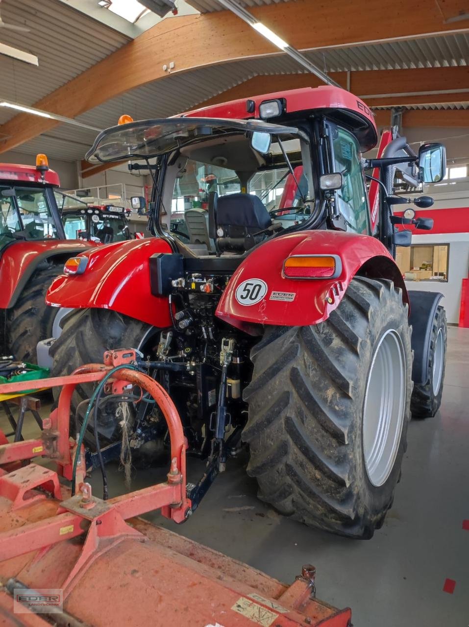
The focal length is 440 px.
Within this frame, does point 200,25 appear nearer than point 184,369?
No

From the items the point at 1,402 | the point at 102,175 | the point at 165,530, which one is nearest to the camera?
the point at 165,530

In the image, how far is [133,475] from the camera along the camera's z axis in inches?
101

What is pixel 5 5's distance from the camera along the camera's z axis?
7961 mm

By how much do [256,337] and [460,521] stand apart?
1.36 metres

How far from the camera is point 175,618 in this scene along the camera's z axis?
1.08m

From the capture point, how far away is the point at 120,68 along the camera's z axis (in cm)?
996

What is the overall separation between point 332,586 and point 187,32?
960 cm

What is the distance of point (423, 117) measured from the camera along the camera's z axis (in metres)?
12.0

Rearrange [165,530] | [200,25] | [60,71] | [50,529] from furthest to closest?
[60,71] > [200,25] > [165,530] > [50,529]

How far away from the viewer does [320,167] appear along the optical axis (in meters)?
2.19

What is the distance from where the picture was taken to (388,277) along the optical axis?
2551 mm

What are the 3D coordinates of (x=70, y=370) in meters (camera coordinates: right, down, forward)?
(-0.82, 0.28, 2.21)

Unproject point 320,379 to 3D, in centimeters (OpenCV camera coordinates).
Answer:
(33, 25, 168)

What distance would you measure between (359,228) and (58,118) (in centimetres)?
1119

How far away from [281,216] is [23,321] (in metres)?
2.96

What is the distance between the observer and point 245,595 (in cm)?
115

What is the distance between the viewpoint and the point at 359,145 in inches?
106

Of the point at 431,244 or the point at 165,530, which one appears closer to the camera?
the point at 165,530

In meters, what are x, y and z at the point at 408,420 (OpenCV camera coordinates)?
(0.94, 0.58, 2.39)

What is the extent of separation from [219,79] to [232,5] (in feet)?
19.0

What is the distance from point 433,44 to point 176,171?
7887 mm

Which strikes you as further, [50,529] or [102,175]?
[102,175]
